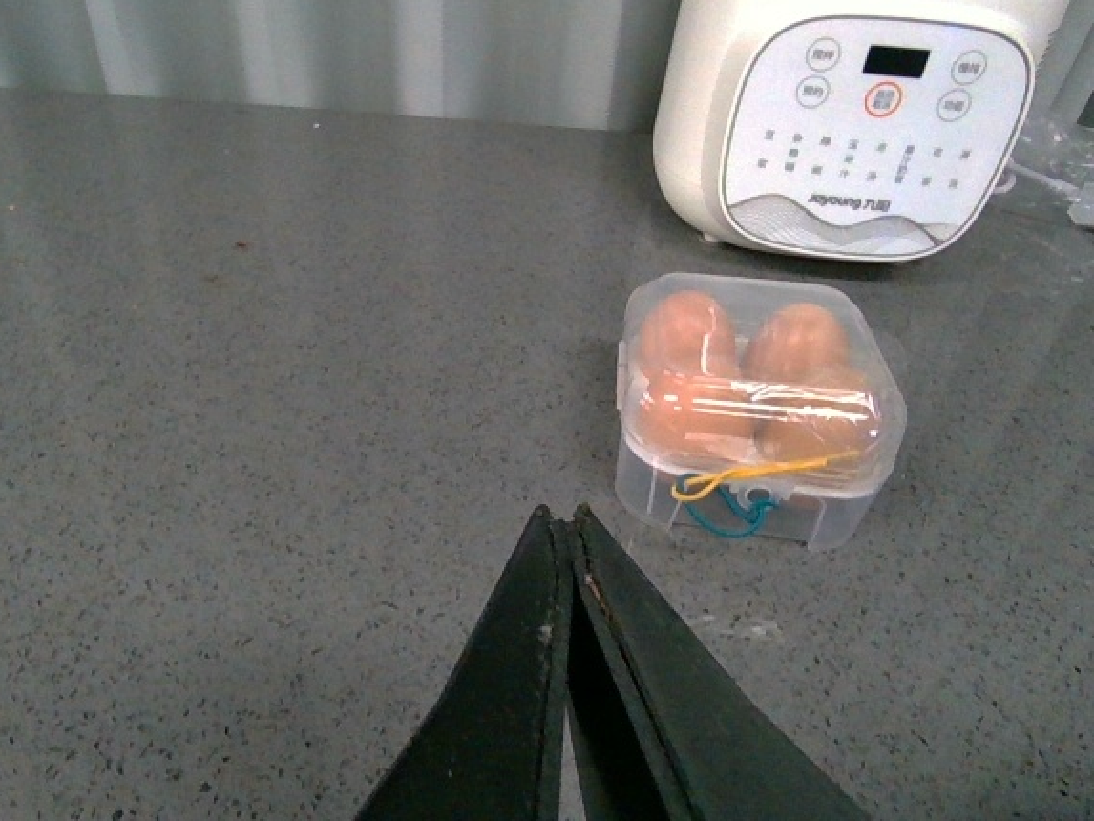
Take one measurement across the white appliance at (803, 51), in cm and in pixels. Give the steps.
Real size ≈ 19.8 cm
Edges: (678, 25), (1028, 99)
Apparent size = √((1028 − 678)² + (99 − 25)²) = 358 px
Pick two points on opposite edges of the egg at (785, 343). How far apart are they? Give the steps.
Real size ≈ 3.8 cm
Edges: (749, 343), (848, 343)
Apparent size = 848 − 749 = 99 px
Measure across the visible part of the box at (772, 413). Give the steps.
Real size ≈ 10.0 cm
Edges: (618, 399), (903, 425)
Apparent size = √((903 − 618)² + (425 − 399)²) = 286 px
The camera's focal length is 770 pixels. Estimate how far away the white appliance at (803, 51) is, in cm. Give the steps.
Depth = focal length × real size ÷ apparent size = 770 × 19.8 ÷ 358 = 42.6 cm
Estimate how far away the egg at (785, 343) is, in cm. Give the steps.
Depth = focal length × real size ÷ apparent size = 770 × 3.8 ÷ 99 = 29.6 cm
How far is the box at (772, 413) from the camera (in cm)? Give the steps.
Depth = focal length × real size ÷ apparent size = 770 × 10.0 ÷ 286 = 26.9 cm
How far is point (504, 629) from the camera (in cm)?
7.4
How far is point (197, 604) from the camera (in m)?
0.26
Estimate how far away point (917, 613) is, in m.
0.28
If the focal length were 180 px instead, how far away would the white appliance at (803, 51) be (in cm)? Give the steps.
Depth = focal length × real size ÷ apparent size = 180 × 19.8 ÷ 358 = 10.0 cm
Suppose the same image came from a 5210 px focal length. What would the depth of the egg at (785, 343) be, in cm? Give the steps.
Depth = focal length × real size ÷ apparent size = 5210 × 3.8 ÷ 99 = 200.0 cm
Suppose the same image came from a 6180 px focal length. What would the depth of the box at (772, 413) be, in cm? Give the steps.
Depth = focal length × real size ÷ apparent size = 6180 × 10.0 ÷ 286 = 216.1 cm
